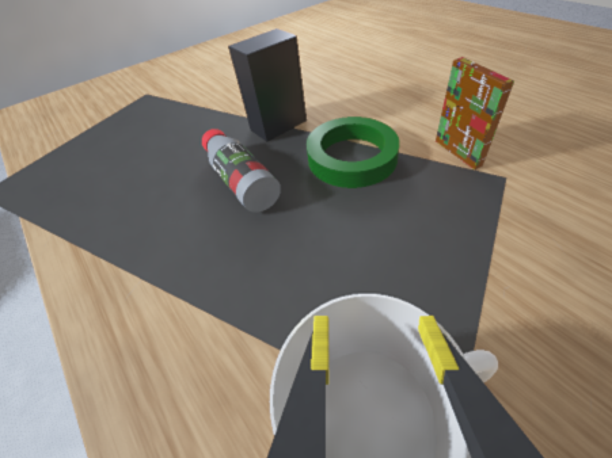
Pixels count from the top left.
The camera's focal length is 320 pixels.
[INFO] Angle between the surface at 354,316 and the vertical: 1°
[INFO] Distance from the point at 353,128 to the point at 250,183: 0.165 m
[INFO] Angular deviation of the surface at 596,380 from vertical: 90°
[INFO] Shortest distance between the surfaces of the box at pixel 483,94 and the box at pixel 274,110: 0.177 m
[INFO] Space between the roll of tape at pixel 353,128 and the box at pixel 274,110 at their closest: 0.051 m
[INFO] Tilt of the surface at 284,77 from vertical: 0°
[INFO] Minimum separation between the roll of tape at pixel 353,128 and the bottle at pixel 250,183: 0.050 m
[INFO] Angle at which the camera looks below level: 50°
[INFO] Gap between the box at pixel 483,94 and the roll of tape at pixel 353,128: 0.053 m
